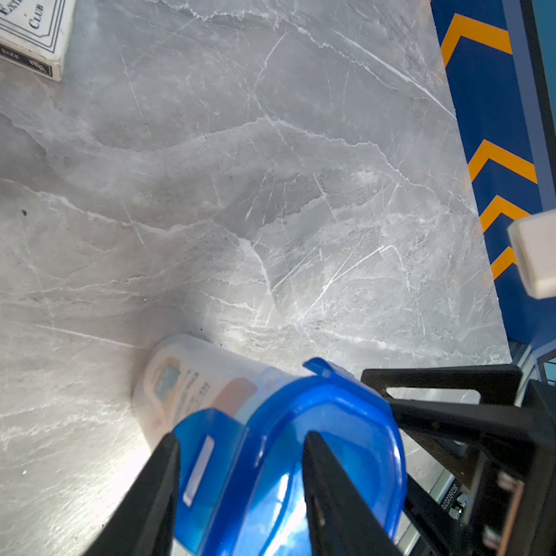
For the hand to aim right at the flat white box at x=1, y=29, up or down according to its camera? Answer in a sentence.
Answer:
In the gripper's camera frame, the direction toward the flat white box at x=1, y=29 is up.
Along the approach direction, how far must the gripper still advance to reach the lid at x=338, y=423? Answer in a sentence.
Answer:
Ignoring sideways offset, the lid at x=338, y=423 is ahead of the fingertips along the gripper's pointing direction by 0.4in.
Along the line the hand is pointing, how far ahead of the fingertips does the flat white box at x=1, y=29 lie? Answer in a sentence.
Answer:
Only counting the approach direction, the flat white box at x=1, y=29 is forward of the fingertip plane by 5.4in.
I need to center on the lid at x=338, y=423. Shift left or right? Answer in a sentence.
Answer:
In this image, the lid at x=338, y=423 sits on the gripper's right.
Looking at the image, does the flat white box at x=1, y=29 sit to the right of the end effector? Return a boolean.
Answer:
false
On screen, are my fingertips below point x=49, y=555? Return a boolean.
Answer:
False.
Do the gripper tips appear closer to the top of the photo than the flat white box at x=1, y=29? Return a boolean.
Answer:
False.
